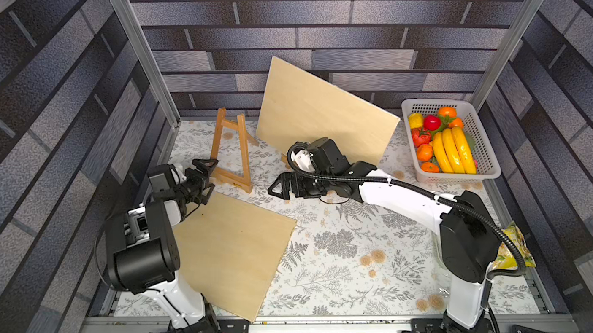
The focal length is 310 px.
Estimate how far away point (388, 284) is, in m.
0.837
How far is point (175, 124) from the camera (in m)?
1.256
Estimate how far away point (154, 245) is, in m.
0.496
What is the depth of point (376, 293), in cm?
82.5
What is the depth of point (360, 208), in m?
0.980
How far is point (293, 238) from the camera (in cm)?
92.6
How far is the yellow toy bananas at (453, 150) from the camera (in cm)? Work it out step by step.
Edge pixels: (448, 128), (458, 173)
Physical size ~ 15.5 cm
Size in pixels = sqrt((458 - 448)**2 + (173 - 128)**2) = 46 px
Distance from the camera = focal length * physical size / size in pixels = 310 * 15.5 / 46 = 104.5 cm
